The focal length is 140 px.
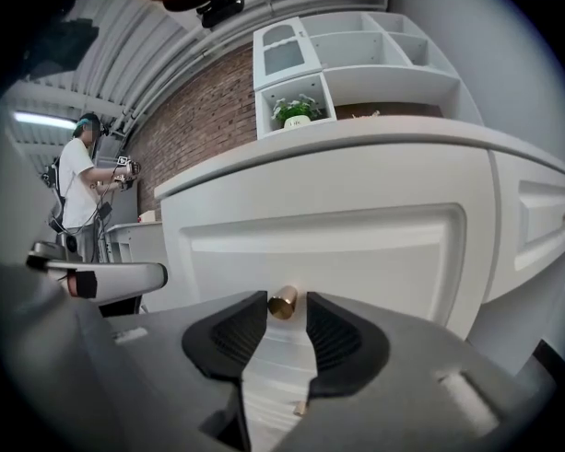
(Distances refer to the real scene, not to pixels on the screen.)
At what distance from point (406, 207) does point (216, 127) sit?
4.212ft

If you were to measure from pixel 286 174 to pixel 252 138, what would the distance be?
3.024ft

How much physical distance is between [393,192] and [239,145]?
39.78 inches

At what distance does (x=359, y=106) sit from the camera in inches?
22.28

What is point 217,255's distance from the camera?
0.437ft

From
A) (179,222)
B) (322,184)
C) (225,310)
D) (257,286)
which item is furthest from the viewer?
(179,222)

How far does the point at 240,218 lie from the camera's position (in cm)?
11.7

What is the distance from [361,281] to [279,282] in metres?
0.067

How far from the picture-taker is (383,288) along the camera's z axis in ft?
0.305

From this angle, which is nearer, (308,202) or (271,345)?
(308,202)

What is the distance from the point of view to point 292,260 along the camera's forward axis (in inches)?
4.39

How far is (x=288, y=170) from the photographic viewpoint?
0.100 m

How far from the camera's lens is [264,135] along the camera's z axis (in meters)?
0.467

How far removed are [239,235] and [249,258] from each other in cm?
2.3

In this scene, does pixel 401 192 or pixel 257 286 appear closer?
pixel 401 192

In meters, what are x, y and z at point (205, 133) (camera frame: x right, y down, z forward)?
(-0.637, -0.756, 0.945)

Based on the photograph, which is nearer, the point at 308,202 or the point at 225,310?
the point at 225,310

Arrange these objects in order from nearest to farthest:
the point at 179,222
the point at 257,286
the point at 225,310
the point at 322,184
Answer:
1. the point at 225,310
2. the point at 322,184
3. the point at 257,286
4. the point at 179,222

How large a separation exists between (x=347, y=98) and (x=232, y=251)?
854 mm

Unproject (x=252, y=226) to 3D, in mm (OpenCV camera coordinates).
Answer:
(-26, 0, 117)

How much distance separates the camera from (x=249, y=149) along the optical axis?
0.105m

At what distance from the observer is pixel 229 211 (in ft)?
0.390

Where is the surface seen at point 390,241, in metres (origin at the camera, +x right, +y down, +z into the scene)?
(0.082, 0.012, 0.090)
